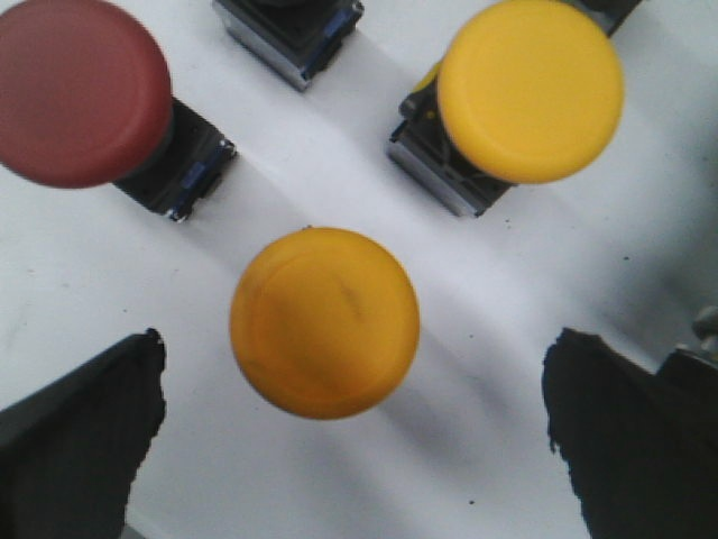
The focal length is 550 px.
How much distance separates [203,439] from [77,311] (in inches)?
2.22

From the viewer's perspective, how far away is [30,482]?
0.064 meters

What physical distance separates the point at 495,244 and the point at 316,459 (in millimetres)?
92

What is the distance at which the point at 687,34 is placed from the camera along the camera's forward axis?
19.3cm

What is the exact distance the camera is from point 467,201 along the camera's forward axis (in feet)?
0.524

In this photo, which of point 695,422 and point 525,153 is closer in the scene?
point 695,422

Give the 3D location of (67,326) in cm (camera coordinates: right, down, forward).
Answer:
(-9.2, 2.6, 17.4)

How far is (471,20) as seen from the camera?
11.4 cm

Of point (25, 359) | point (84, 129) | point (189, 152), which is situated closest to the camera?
point (84, 129)

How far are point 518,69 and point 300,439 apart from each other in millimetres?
129

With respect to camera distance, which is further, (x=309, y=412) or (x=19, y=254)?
(x=19, y=254)

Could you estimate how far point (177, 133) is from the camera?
140 millimetres

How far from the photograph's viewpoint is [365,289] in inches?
4.24

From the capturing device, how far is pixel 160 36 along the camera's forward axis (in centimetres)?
18.0

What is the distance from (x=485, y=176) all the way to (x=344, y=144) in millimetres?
55

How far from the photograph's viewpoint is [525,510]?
18.3 cm

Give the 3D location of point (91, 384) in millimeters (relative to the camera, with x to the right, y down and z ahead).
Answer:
(-38, 20, 79)

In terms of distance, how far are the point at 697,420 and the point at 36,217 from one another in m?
0.181

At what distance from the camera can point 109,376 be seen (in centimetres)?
8.4

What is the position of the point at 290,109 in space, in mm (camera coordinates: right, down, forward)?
(-23, -45, 182)

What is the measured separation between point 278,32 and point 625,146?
0.400ft

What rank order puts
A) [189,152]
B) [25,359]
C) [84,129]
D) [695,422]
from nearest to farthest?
[695,422] < [84,129] < [189,152] < [25,359]

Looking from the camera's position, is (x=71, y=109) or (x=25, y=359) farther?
(x=25, y=359)
